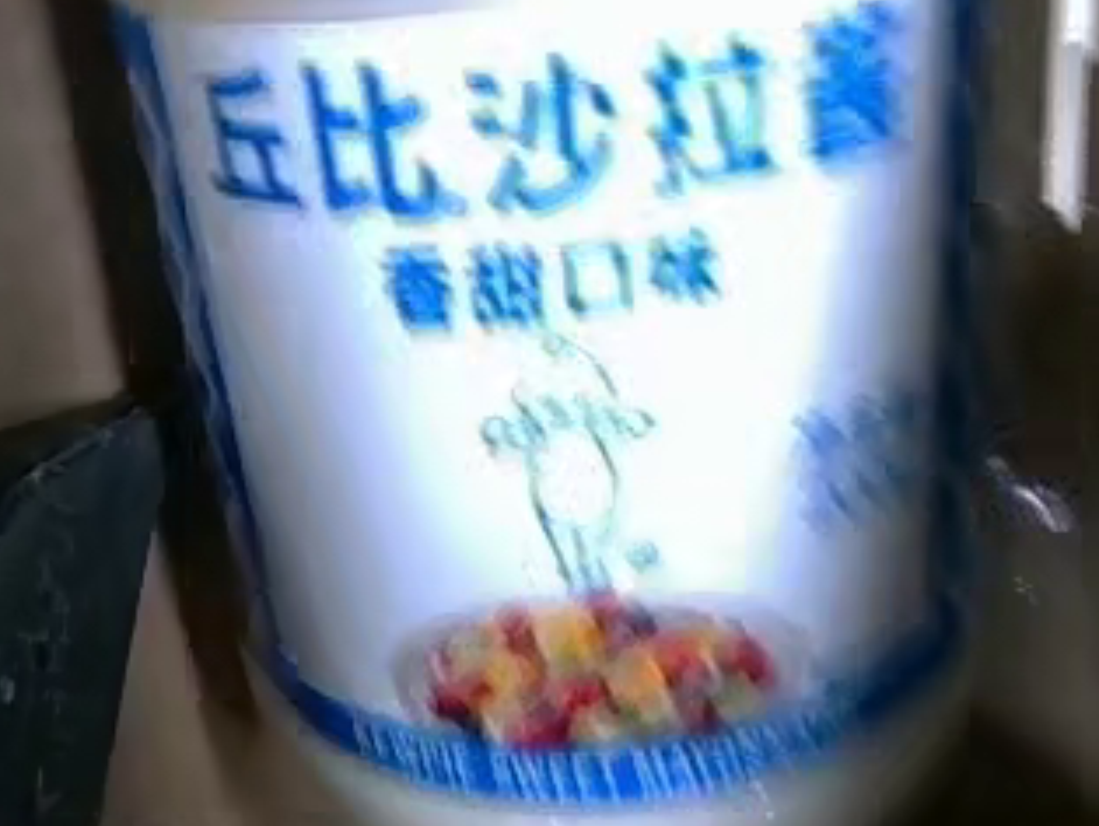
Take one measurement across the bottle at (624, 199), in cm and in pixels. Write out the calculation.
Real size: about 5.2 cm
Endpoints: (162, 199), (967, 199)
Apparent size = 967 - 162 = 805 px
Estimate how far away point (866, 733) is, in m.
0.097
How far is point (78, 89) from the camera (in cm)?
9.7
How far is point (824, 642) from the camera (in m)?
0.093
